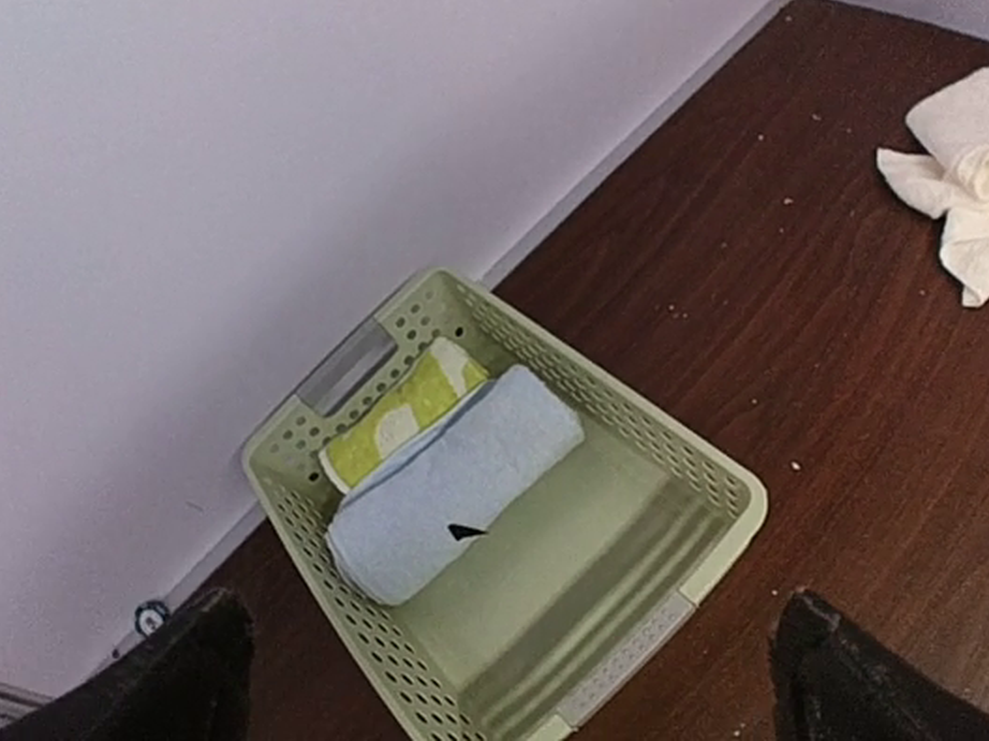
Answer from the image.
Before grasping the basket seen at (517,642), what lateral and vertical alignment move is needed?
Answer: 6 mm right and 239 mm down.
Tell me whether the jaws would still fall short of the light blue towel seen at (405,524) once pushed 410 mm along their axis. Reply YES or NO.
Answer: NO.
How far are the gripper fingertips from the lime-green towel seen at (446,375)?
Answer: Approximately 339 mm.
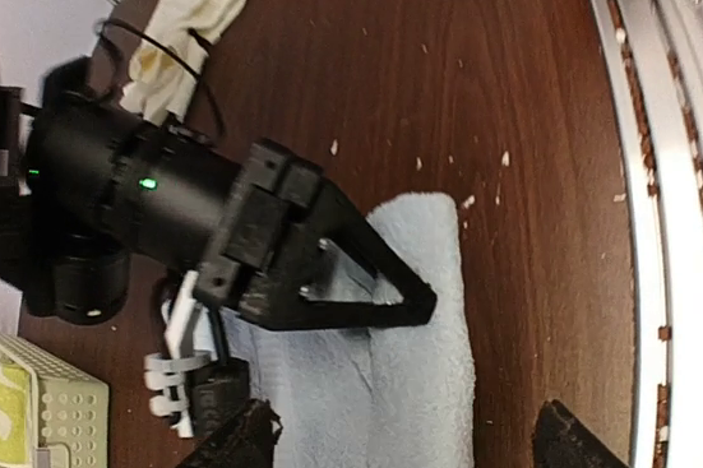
Before grasping the basket seen at (70,401), what lateral and vertical alignment move is needed?
Answer: 279 mm left and 174 mm down.
Tell me whether the jaws would still fall short of the basket seen at (70,401) once pushed 50 mm along their axis. Reply YES or NO.
Answer: YES.
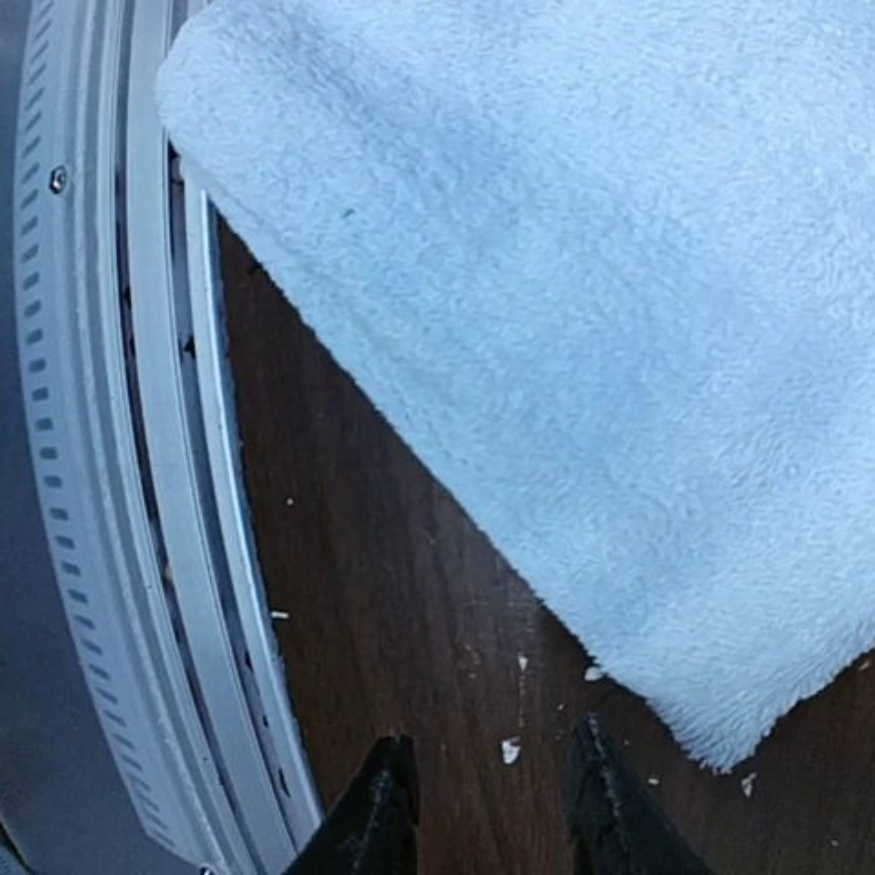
Before grasping the light blue towel seen at (686,274), what lateral and vertical alignment move is needed?
Answer: 29 mm right and 74 mm up.
Tell me whether the jaws would still fall short of the light blue towel seen at (686,274) once pushed 64 mm along their axis. Reply YES or NO.
Answer: NO.
